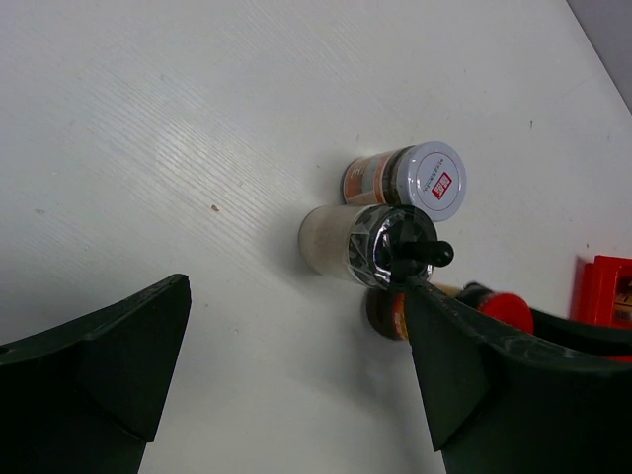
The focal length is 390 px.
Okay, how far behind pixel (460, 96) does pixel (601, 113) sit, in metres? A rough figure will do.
about 0.12 m

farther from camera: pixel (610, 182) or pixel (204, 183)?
pixel (610, 182)

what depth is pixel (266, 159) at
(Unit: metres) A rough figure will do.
about 0.33 m

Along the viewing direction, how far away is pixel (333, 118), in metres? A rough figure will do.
about 0.36 m

